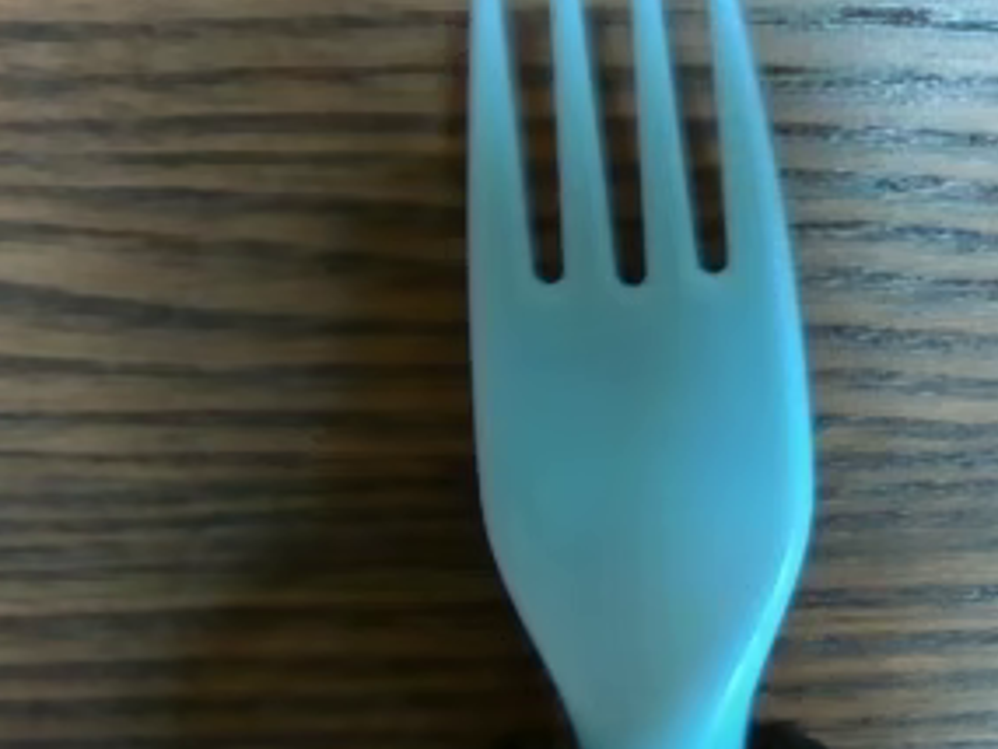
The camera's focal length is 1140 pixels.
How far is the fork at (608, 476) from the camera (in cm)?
8.6
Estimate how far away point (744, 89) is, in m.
0.084
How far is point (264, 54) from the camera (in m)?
0.086
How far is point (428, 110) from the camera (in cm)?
8.7
